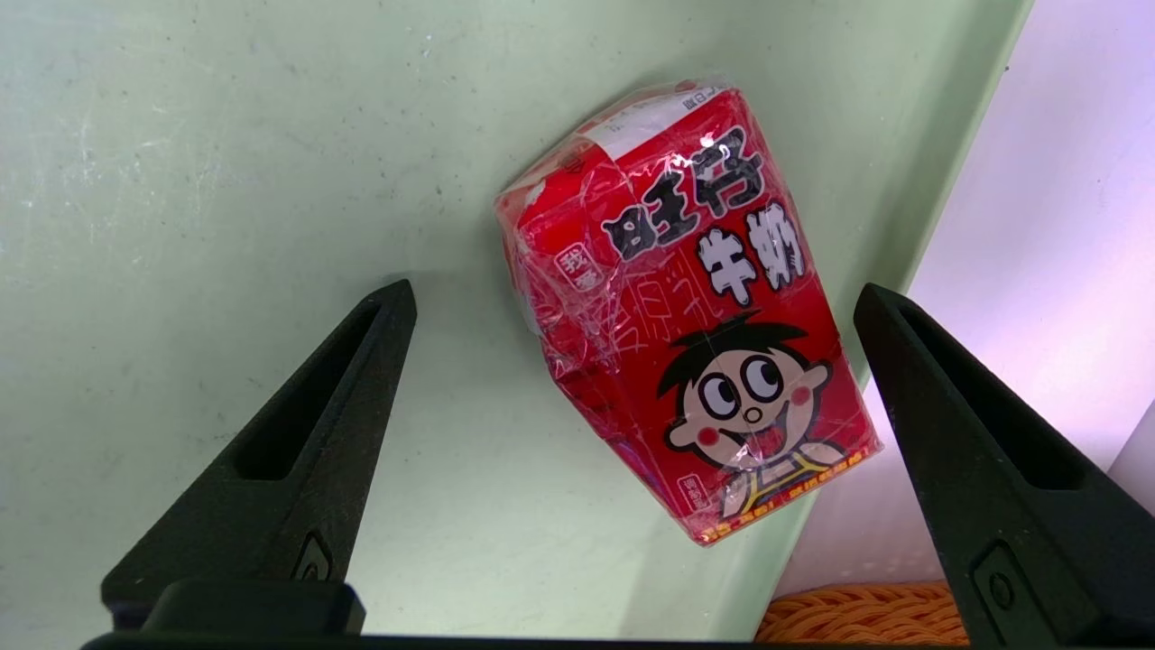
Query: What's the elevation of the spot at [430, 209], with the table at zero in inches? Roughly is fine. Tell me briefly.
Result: It's 0 in up.
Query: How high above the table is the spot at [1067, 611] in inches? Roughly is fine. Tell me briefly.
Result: Its height is 4 in.
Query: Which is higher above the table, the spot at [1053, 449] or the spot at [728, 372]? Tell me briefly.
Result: The spot at [1053, 449] is higher.
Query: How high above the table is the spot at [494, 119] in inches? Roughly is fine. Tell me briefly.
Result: Its height is 0 in.
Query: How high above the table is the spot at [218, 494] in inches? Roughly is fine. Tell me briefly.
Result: Its height is 2 in.
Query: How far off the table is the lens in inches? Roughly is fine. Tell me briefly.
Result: It's 5 in up.
